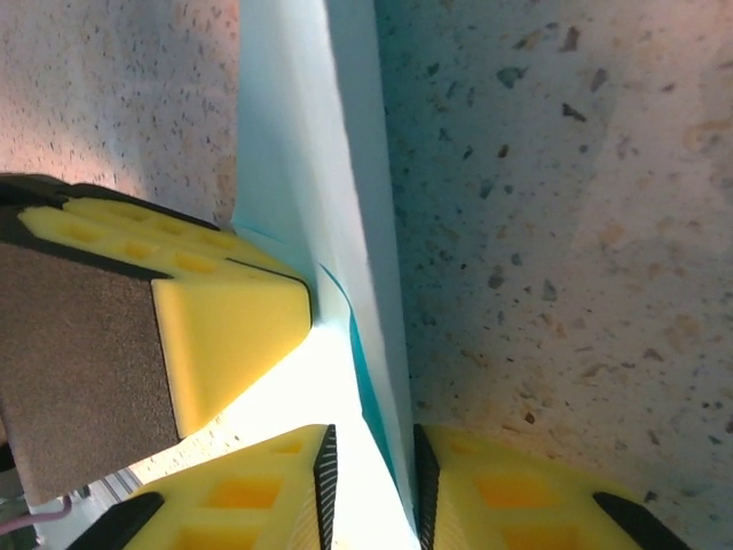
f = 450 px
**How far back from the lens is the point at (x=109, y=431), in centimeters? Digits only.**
8.8

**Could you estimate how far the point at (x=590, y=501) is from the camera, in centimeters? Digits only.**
6.0

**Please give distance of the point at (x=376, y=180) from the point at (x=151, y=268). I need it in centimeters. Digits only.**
4.6

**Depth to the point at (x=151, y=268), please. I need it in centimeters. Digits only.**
8.6

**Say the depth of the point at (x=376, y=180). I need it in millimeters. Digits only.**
87

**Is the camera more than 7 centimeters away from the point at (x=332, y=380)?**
Yes

